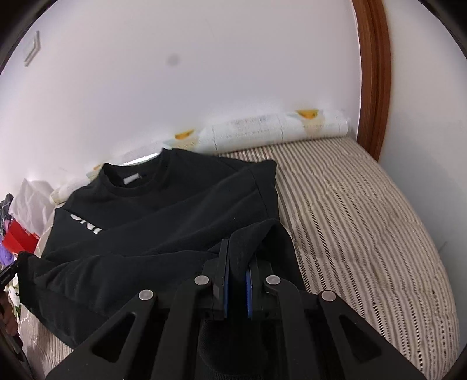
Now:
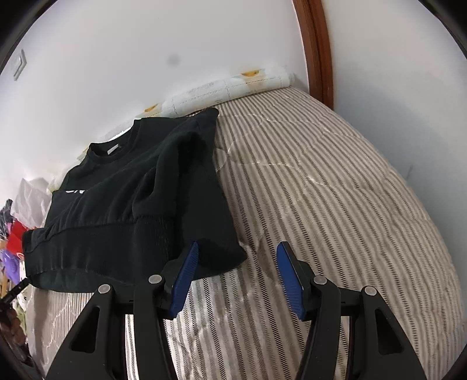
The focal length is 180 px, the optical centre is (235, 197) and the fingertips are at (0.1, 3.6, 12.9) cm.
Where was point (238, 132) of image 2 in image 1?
[302, 202]
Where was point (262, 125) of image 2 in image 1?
[329, 196]
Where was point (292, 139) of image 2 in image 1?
[363, 223]
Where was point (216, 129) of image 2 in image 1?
[276, 192]
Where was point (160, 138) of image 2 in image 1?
[201, 188]
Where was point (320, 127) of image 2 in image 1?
[386, 208]
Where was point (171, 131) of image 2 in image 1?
[219, 183]
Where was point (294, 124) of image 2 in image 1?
[361, 200]
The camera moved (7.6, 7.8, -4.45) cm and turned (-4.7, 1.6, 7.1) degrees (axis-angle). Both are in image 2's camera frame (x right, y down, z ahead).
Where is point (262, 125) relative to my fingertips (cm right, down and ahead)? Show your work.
In image 1: (329, 196)
Lens distortion: too large to triangulate
Estimated depth ≈ 26.7 cm
Right of the camera ≈ 4.3 cm
Down from the camera ≈ -11.4 cm
Offset = (right, down, depth) − fingertips = (4.3, -11.4, 26.7) − (0.1, 3.6, 12.9) = (4.2, -15.0, 13.8) cm
Between the fingers? no
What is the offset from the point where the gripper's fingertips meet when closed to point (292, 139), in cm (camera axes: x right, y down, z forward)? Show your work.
In image 1: (363, 223)
Lens distortion: too large to triangulate
Estimated depth ≈ 22.8 cm
Right of the camera ≈ 7.8 cm
Down from the camera ≈ -7.9 cm
Offset = (right, down, depth) − fingertips = (7.8, -7.9, 22.8) − (0.1, 3.6, 12.9) = (7.7, -11.5, 9.9) cm
Between the fingers? no
